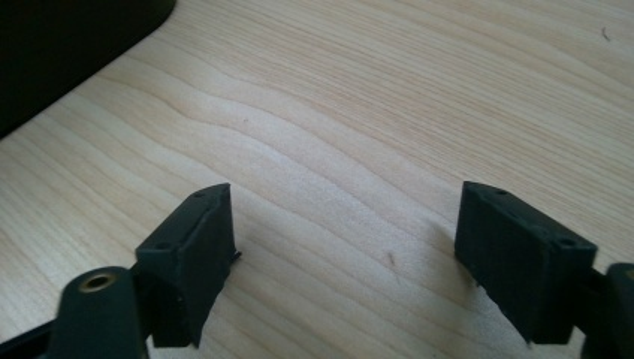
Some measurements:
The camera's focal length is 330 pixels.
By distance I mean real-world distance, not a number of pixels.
> what is distance between point [521, 83] and point [414, 153]
Round it. Write numbers in words.
Six centimetres.
> Find the depth of point [414, 153]. Round it. Write numbers in words.
Twelve centimetres.
> Which one is more in the foreground, point [419, 210] or point [521, 83]?
Point [419, 210].
> Give me the depth of point [199, 196]. Round it. Write numbers in words.
Eight centimetres.
> I want to know how far point [156, 130] is from the camera. Round it. Write numbers in words.
Thirteen centimetres.
